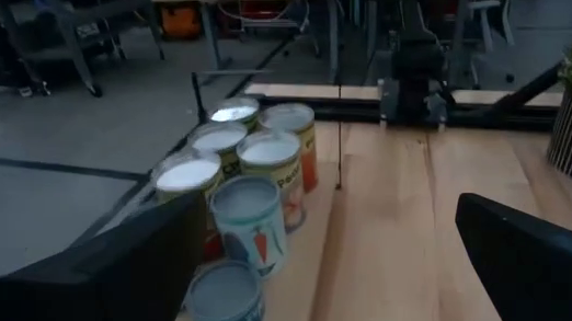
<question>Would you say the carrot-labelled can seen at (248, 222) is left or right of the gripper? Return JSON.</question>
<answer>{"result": "left"}</answer>
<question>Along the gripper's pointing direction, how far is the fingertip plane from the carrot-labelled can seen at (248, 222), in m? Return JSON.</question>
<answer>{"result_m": 0.171}</answer>
